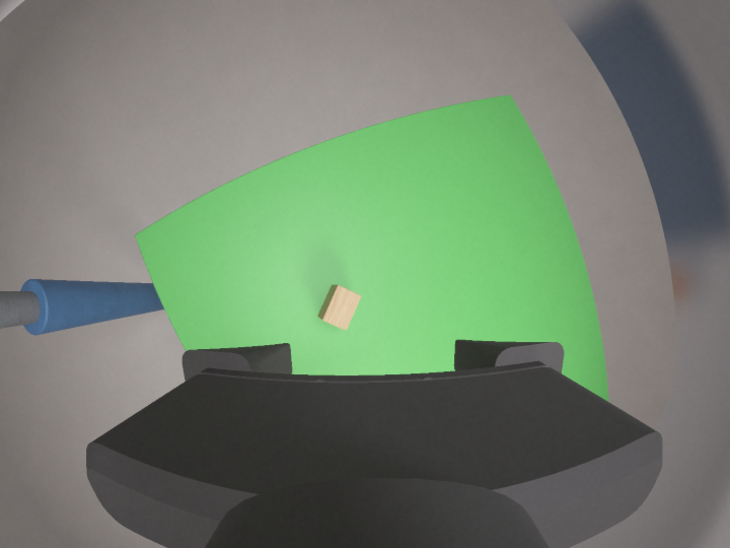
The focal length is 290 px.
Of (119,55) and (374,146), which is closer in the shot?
(374,146)

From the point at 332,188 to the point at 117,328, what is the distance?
1345 mm

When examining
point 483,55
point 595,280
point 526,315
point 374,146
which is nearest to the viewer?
point 374,146

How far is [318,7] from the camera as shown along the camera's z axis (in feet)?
4.450

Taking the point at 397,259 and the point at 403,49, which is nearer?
the point at 397,259

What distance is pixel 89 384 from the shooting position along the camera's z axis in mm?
950

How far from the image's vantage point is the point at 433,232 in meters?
0.446

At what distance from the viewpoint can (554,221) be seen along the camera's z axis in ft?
1.744

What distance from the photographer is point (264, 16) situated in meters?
1.258

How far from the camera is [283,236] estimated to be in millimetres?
384

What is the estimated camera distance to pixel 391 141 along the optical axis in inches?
17.09

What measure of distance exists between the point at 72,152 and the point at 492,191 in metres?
1.978

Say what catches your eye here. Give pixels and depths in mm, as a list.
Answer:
- block (339, 306): 350 mm

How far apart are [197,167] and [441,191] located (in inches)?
47.93

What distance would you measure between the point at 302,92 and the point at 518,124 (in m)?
1.209

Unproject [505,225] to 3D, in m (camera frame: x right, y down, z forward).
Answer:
(0.256, -0.088, 0.489)

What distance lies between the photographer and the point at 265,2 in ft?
4.129

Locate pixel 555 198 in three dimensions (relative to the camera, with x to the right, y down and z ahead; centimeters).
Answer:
(41.8, -16.6, 53.8)
